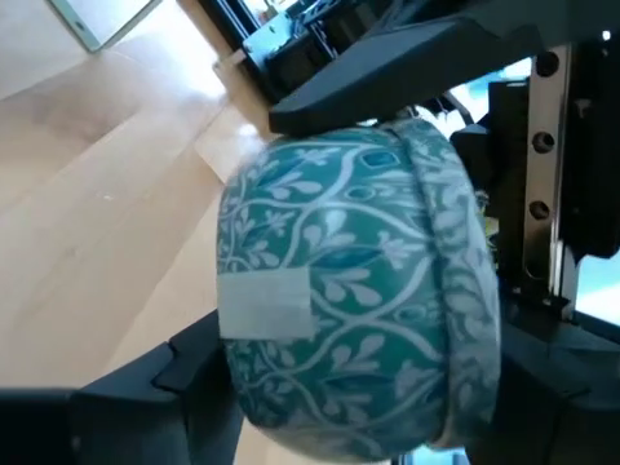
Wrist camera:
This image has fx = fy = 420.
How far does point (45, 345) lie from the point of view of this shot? 206 millimetres
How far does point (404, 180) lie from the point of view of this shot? 71 millimetres
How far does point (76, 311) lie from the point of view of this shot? 226 millimetres
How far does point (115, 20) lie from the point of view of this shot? 341 millimetres
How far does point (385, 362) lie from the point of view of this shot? 64 millimetres
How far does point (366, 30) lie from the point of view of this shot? 450 millimetres
